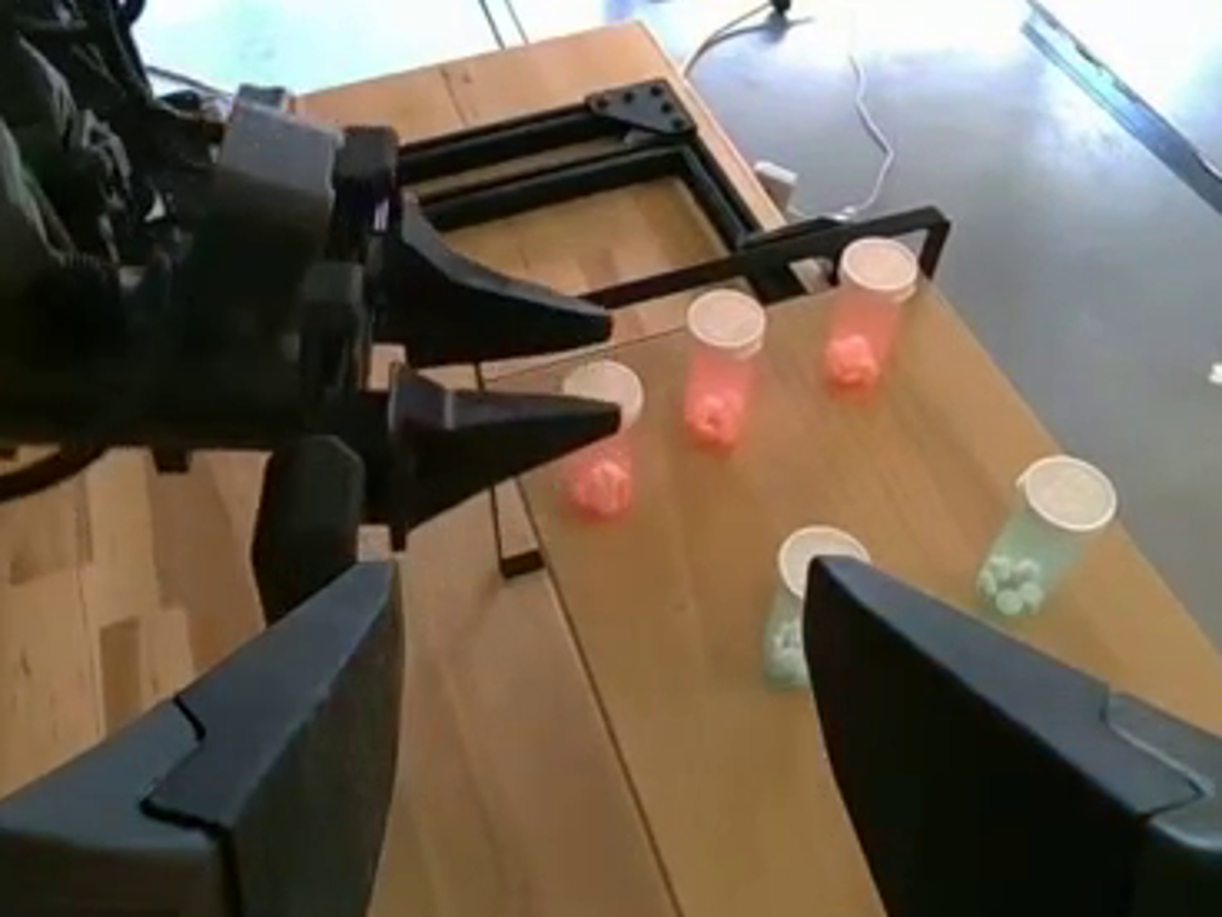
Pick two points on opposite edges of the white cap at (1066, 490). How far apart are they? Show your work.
Real size ≈ 2.5 cm
Edges: (1039, 463), (1102, 526)
Size in pixels = √((1102 − 1039)² + (526 − 463)²) = 89 px
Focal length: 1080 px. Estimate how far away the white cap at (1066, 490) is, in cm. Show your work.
Distance from the camera = focal length × real size / size in pixels = 1080 × 2.5 / 89 = 30.3 cm
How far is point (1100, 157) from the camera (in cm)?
203.6
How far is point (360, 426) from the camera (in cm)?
30.4
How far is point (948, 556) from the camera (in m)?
0.379
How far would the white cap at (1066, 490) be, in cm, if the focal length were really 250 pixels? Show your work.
Distance from the camera = focal length × real size / size in pixels = 250 × 2.5 / 89 = 7.0 cm
